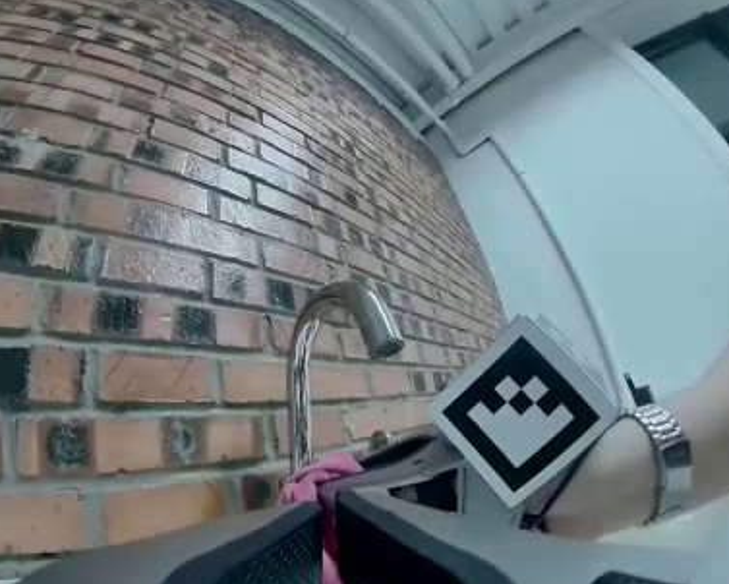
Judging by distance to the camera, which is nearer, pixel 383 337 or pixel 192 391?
pixel 383 337

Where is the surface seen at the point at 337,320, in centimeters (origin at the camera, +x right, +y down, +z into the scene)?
(-4.2, 4.4, 45.7)

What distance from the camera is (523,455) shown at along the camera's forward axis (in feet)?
0.361

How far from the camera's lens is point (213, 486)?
0.696 feet

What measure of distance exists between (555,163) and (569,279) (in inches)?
25.44

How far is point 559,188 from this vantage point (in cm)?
141.2

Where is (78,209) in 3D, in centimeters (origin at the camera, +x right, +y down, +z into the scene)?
(-29.5, -10.5, 22.8)

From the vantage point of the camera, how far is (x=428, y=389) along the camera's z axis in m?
0.582

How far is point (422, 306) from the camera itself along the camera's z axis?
0.719 m

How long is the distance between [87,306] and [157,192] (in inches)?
6.91

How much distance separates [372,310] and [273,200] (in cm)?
36.7

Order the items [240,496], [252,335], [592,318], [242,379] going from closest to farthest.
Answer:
1. [240,496]
2. [242,379]
3. [252,335]
4. [592,318]

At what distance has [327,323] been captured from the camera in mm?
439

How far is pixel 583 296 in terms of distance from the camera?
4.072ft

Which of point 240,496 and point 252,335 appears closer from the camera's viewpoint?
point 240,496

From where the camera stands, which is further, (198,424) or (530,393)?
(198,424)

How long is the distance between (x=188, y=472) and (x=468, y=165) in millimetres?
2014

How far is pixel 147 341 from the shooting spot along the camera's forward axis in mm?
233

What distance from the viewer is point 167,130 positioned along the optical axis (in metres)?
0.365

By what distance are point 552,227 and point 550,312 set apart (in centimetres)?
43.0

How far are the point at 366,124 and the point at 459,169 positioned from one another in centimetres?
94.0

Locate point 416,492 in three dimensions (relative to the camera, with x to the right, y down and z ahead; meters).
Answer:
(0.033, 0.113, 0.142)

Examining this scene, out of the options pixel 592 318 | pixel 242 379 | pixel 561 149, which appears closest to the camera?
pixel 242 379
